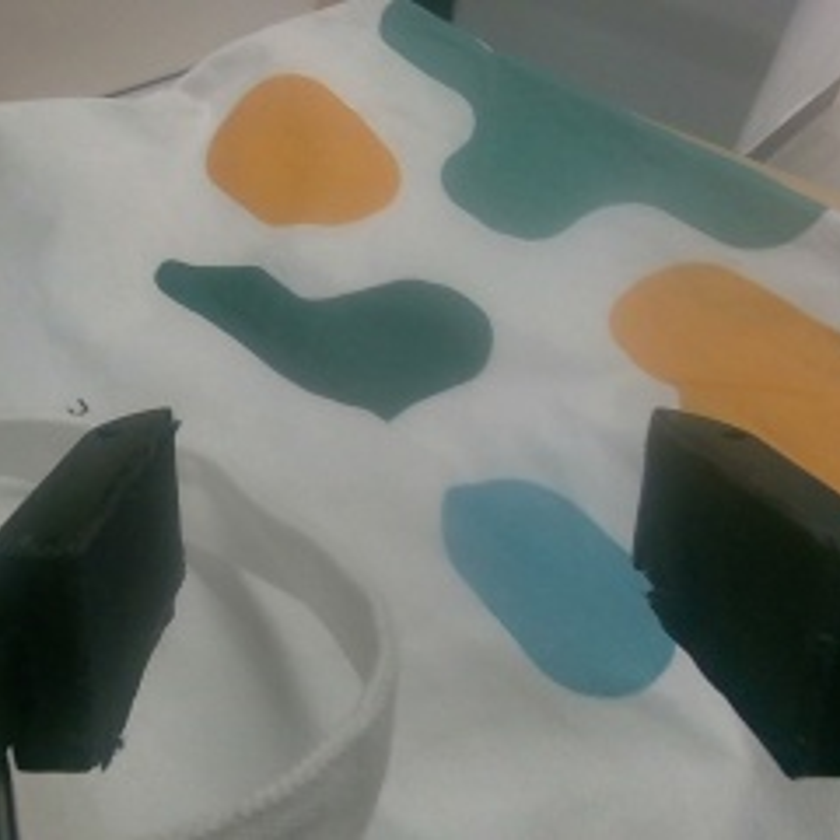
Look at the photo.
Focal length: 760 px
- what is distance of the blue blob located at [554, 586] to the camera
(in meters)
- 0.200 m
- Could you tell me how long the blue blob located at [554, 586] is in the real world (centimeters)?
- 6.9 cm
